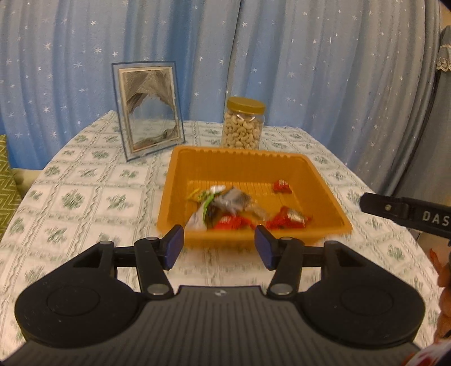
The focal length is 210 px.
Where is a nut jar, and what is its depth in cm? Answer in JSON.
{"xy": [243, 116], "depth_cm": 45.9}
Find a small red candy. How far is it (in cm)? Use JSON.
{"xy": [281, 186], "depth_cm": 40.4}
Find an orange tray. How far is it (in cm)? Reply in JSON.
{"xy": [251, 171], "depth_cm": 41.3}
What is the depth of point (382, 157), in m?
1.02
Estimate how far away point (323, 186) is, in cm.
33.4
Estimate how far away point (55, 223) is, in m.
0.27
